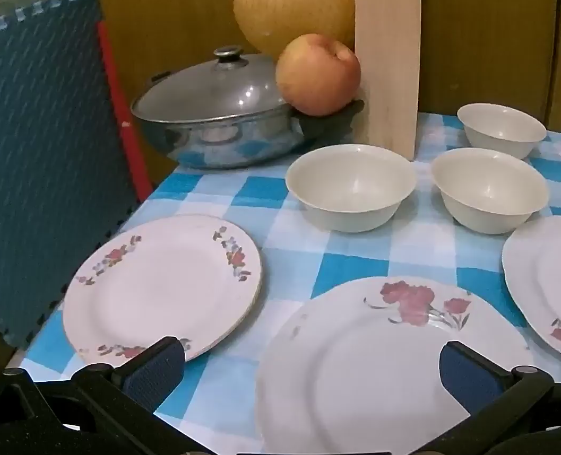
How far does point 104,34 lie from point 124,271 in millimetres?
664

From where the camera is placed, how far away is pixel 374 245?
1.110ft

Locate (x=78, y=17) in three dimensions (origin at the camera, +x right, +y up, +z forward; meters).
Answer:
(-0.422, 0.436, 0.661)

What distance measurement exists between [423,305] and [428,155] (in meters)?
0.249

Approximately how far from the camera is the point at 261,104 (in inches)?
17.87

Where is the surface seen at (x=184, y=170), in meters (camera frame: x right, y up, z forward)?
(-0.121, 0.072, 0.488)

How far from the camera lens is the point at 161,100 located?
0.493 meters

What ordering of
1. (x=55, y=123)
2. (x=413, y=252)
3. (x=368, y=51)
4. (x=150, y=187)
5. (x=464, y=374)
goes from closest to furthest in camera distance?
(x=464, y=374)
(x=413, y=252)
(x=368, y=51)
(x=55, y=123)
(x=150, y=187)

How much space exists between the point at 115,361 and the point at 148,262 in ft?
0.370

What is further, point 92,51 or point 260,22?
point 92,51

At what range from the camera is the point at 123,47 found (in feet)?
2.186

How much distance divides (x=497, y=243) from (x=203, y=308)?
0.850 ft

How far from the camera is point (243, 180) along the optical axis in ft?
1.477

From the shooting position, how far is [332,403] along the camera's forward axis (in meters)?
0.219

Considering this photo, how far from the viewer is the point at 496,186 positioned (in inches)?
14.12

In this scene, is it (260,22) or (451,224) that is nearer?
(451,224)

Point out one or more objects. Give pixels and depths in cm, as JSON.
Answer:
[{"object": "knife block", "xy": [389, 63], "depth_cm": 40.0}]

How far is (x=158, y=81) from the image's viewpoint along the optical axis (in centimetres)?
52.1
